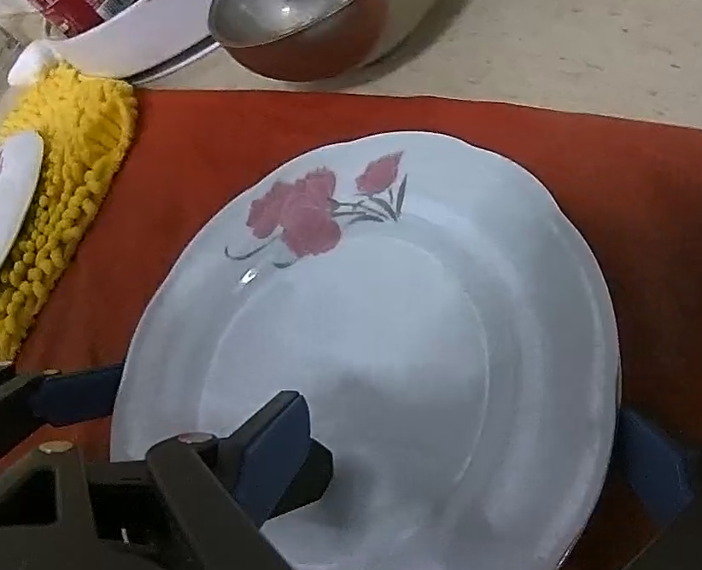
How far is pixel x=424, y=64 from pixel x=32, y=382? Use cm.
It comes to 20.5 cm.
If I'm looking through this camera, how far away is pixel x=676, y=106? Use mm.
Roughly 190 mm.
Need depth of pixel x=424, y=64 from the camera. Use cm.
26.2 cm.
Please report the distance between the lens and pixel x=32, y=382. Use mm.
Looks like 212 mm.
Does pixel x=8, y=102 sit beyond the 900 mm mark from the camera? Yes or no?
No.
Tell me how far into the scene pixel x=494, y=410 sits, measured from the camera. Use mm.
Pixel x=494, y=410 sits about 144 mm away.
